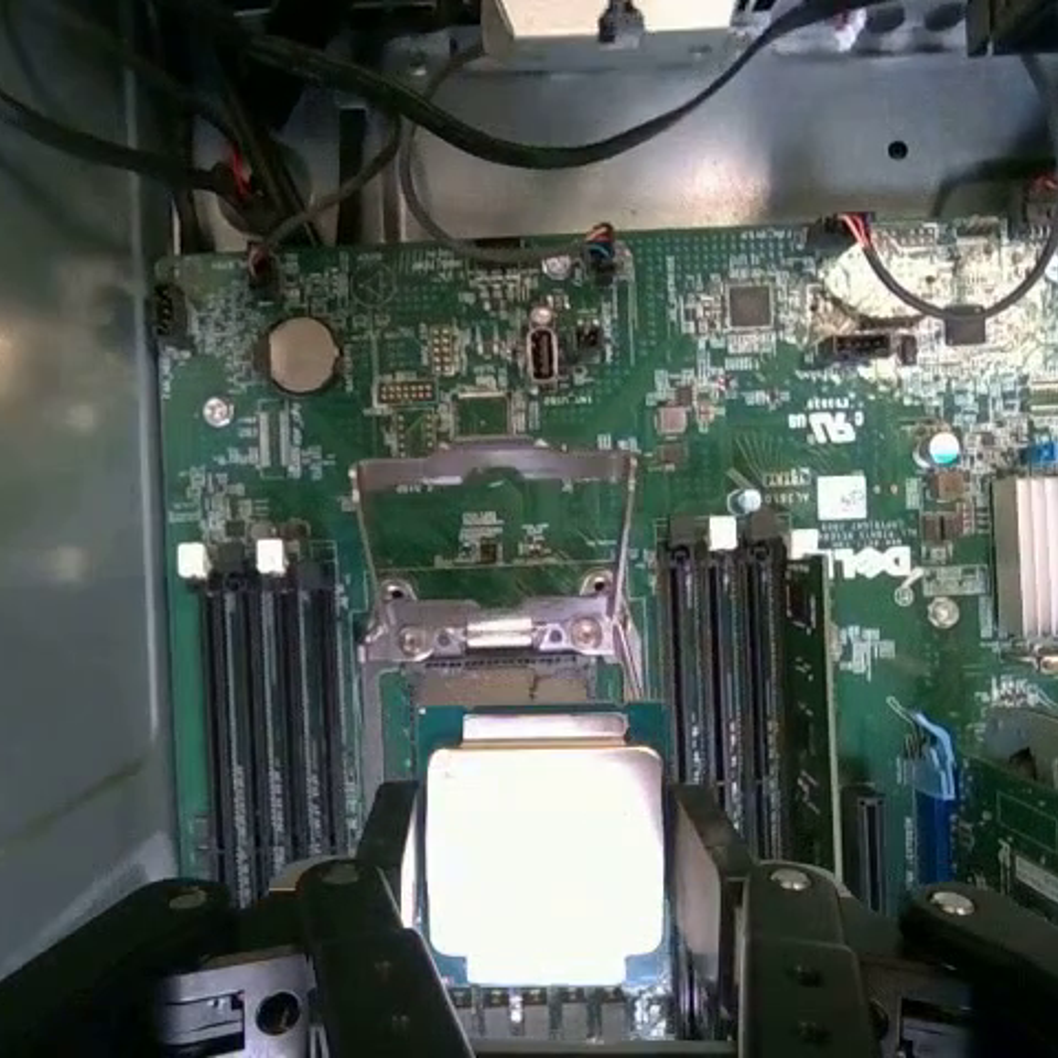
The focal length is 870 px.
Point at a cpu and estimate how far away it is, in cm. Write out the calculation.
Pixel: (543, 862)
Opposite edges: (546, 748), (546, 986)
Size in the image = 986 - 748 = 238 px
True size ≈ 3.8 cm
Depth = focal length * true size / size in the image = 870 * 3.8 / 238 = 13.9 cm
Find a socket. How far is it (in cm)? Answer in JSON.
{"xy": [514, 684], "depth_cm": 23.1}
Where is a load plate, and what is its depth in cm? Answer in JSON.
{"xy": [492, 530], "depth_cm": 23.8}
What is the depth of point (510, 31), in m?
0.155
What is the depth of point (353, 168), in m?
0.256
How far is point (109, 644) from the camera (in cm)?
21.0
